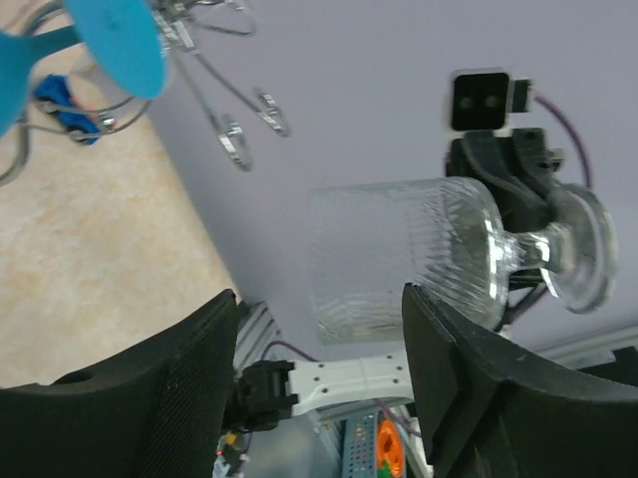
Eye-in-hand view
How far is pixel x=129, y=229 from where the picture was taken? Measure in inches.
About 25.5 inches.

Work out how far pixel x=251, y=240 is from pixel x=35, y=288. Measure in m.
That's roughly 0.464 metres.

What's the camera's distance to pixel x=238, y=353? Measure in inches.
Close to 31.0 inches.

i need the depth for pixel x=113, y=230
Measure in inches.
Somewhere near 24.3 inches.

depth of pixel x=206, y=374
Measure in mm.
105 millimetres or so.

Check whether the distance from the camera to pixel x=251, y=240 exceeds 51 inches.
No

